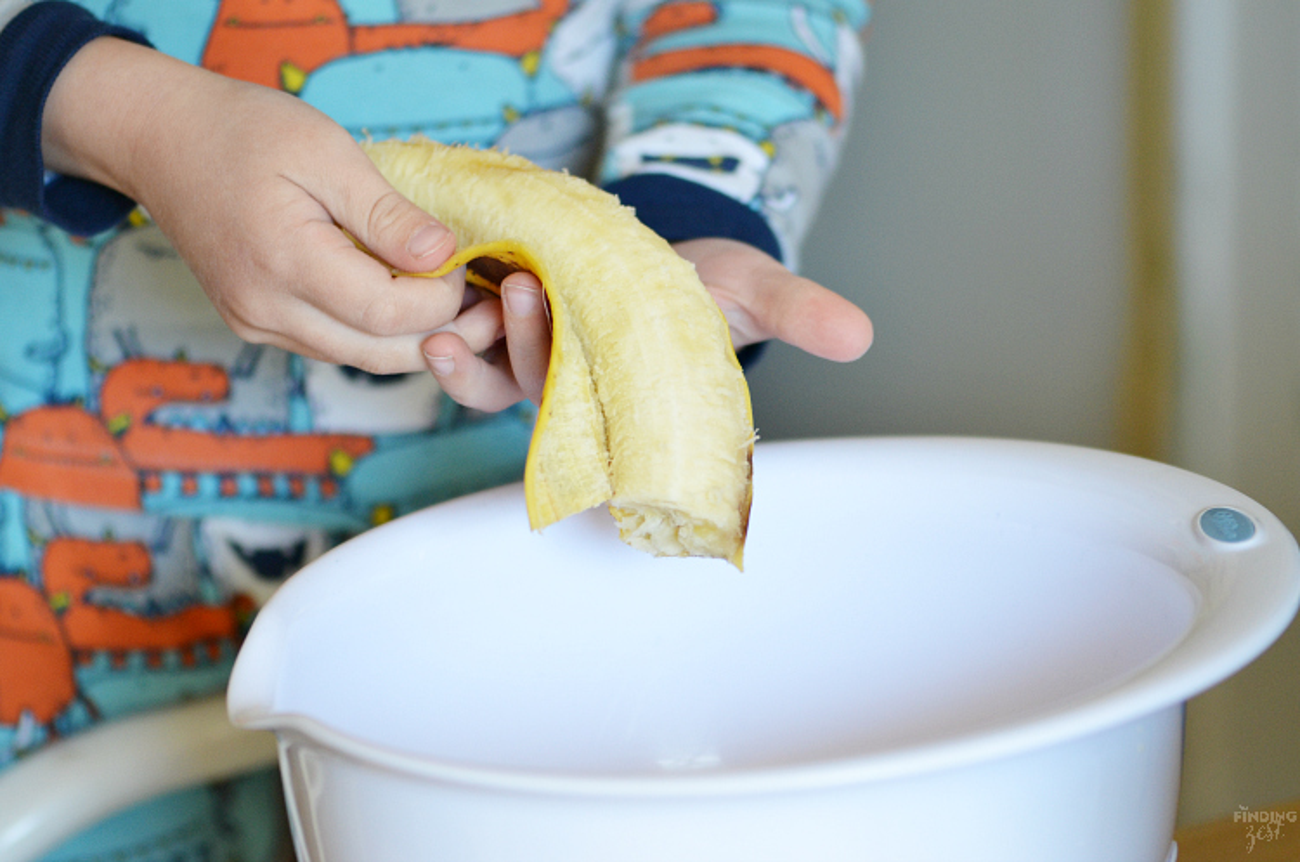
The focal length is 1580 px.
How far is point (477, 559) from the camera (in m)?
0.379
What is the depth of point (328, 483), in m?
0.500
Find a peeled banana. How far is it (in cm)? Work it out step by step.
Location: (604, 351)
Edge pixels: (475, 150), (739, 566)
Size in pixels = sqrt((739 - 475)^2 + (566 - 150)^2) = 493 px
Real size: about 11.5 cm
Depth = focal length * real size / size in pixels = 1580 * 11.5 / 493 = 36.9 cm
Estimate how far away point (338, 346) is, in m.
0.395
